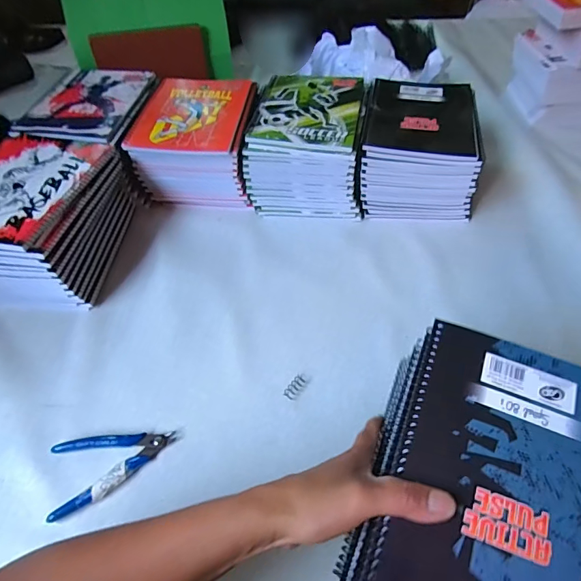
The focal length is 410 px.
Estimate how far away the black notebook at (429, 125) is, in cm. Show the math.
Edges: (364, 122), (479, 128)
True size parallel to the image plane ≈ 16.6 cm
Size in pixels = √((479 - 364)² + (128 - 122)²) = 115 px
Distance = focal length · true size / size in pixels = 410 · 16.6 / 115 = 59.2 cm
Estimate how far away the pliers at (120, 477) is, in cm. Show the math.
Edges: (46, 521), (176, 432)
True size parallel to the image plane ≈ 15.6 cm
Size in pixels = √((176 - 46)² + (521 - 432)²) = 158 px
Distance = focal length · true size / size in pixels = 410 · 15.6 / 158 = 40.5 cm
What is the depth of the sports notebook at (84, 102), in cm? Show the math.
Edges: (10, 132), (157, 78)
True size parallel to the image plane ≈ 23.8 cm
Size in pixels = √((157 - 10)² + (132 - 78)²) = 157 px
Distance = focal length · true size / size in pixels = 410 · 23.8 / 157 = 62.2 cm
